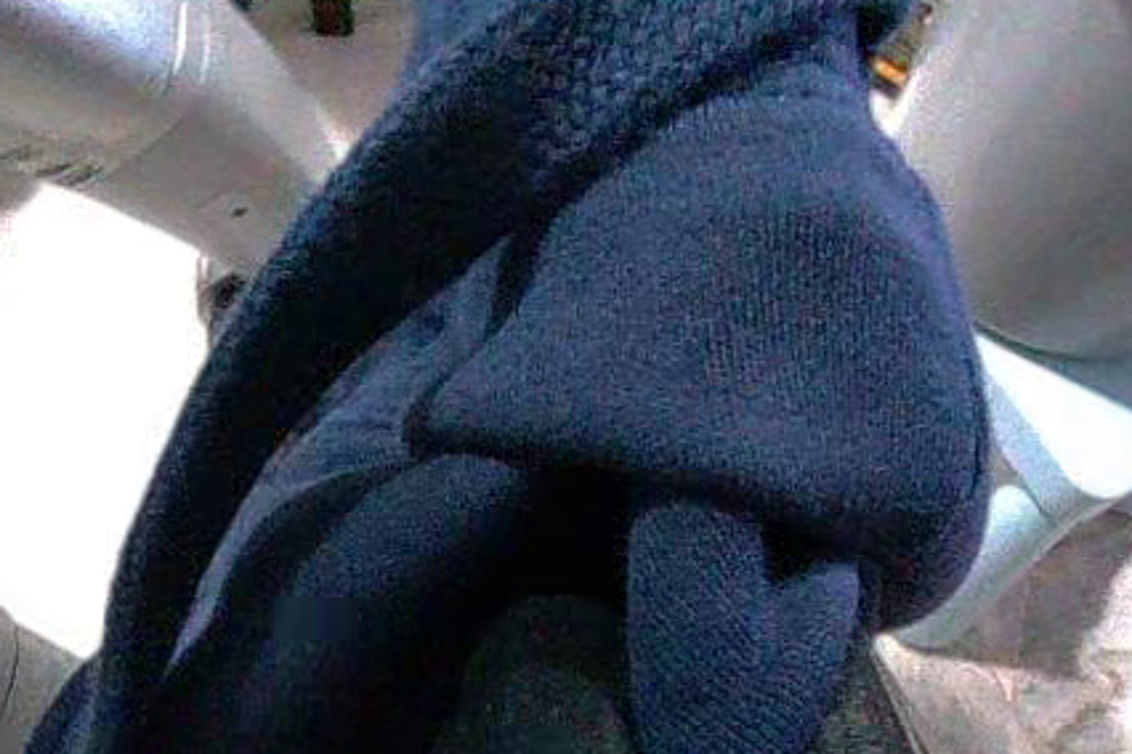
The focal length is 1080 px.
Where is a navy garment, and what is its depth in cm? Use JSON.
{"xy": [668, 386], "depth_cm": 7.0}
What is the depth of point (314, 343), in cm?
8.2
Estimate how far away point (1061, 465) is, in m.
0.659
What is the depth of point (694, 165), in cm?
7.4
